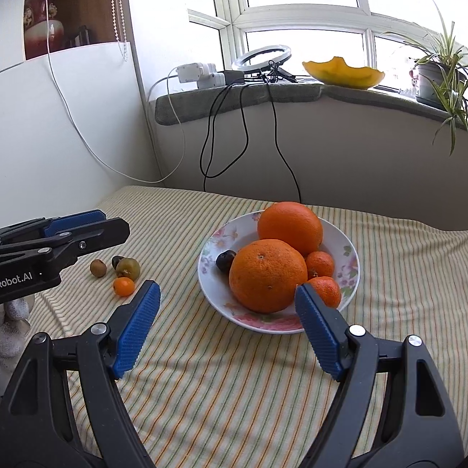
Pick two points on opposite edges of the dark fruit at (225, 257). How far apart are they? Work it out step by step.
True size ≈ 2.4 cm
Edge pixels: (220, 270), (228, 250)
Size in pixels = √((228 - 220)² + (270 - 250)²) = 22 px
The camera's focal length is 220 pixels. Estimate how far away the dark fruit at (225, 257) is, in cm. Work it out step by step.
Distance = focal length · true size / size in pixels = 220 · 2.4 / 22 = 24.0 cm
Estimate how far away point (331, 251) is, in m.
0.242
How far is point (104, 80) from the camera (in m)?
0.391
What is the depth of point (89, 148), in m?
0.416
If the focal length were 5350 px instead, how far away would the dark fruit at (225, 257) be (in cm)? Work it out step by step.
Distance = focal length · true size / size in pixels = 5350 · 2.4 / 22 = 583.6 cm
